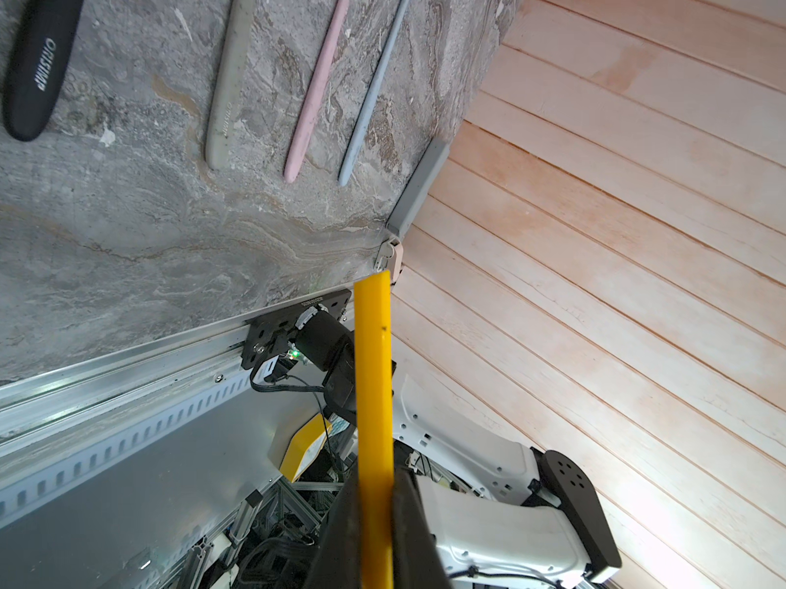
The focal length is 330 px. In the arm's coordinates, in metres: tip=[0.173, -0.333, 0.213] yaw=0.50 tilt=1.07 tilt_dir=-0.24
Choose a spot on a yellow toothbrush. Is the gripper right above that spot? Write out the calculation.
Yellow toothbrush: pixel (373, 382)
Going straight down, the gripper lands at: (27, 178)
Offset right in the picture ~ 0.018 m
Offset up in the picture ~ 0.023 m (as if seen from straight overhead; perspective puts the point's pixel below the landing spot)
Picture right, in the arm's axes = (cos(yaw), sin(yaw)) = (cos(0.50), sin(0.50)) = (0.878, 0.479)
Picture up, in the arm's axes = (-sin(yaw), cos(yaw)) = (-0.479, 0.878)
Move = offset right * picture right + offset up * picture up = 0.018 * (0.878, 0.479) + 0.023 * (-0.479, 0.878) = (0.005, 0.029) m
New position = tip + move = (0.173, -0.333) + (0.005, 0.029) = (0.178, -0.304) m
Length of the move = sqrt(0.005**2 + 0.029**2) = 0.029 m
Lined up (within 0.02 m)? 0.029 >= 0.02, so no
